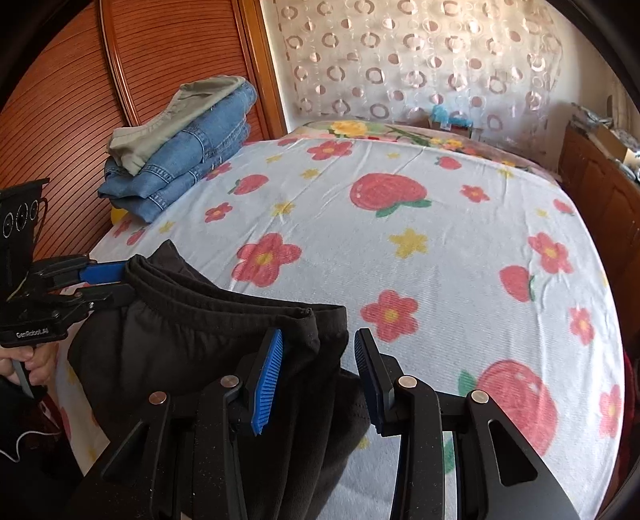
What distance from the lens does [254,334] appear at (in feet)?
0.442

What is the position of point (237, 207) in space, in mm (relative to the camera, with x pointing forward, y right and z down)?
(262, -86, -77)

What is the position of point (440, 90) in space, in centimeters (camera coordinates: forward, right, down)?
(130.5, 88.5, -134.5)

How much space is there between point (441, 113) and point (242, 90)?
1.725 metres

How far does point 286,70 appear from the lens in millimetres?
1627

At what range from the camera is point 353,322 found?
0.154m

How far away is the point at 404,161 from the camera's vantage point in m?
0.277

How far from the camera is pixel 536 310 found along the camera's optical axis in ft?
0.430

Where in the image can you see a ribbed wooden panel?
[80, 100]

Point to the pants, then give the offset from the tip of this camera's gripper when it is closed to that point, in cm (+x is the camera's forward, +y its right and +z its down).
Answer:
(180,332), offset (1.5, -8.7, -0.3)

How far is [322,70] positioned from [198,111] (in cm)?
189.3

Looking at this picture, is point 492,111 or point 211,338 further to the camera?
point 492,111

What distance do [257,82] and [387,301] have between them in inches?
52.63

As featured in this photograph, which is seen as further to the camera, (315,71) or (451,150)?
(315,71)

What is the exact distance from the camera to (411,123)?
5.252 feet

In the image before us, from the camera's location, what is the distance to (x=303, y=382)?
4.54 inches

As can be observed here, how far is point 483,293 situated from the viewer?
149mm

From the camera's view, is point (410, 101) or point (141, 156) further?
point (410, 101)

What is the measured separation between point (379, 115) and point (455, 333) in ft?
6.738
